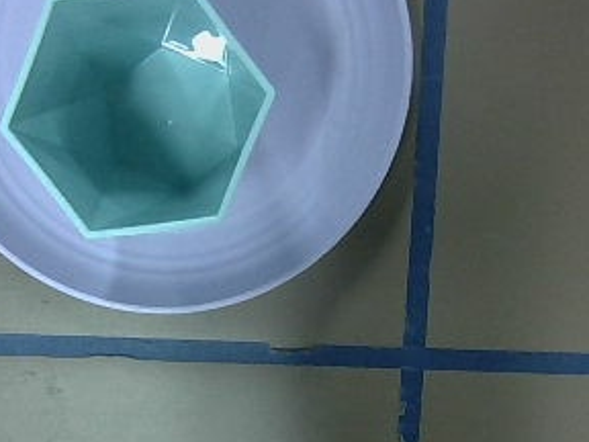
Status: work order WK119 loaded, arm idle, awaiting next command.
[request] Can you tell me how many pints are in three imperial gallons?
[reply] There are 24 imperial pints in three imperial gallons.
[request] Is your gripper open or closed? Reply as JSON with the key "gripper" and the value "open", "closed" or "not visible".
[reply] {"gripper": "not visible"}
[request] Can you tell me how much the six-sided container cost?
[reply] I can't tell its price from a photo.
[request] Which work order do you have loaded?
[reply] Work order WK119.
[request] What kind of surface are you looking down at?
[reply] It's a flat, greyish-beige surface marked with crossing strips of blue tape.
[request] From where this photo was taken, how far away is pixel column 555, row 111? [cm] Just the number.
[reply] 41.3
[request] Quick one: depth of the plate at pixel column 313, row 115? [cm] Just the number.
[reply] 40.6
[request] Pixel column 311, row 3: more than 23 centimetres from the lens or not? Yes or no?
[reply] yes
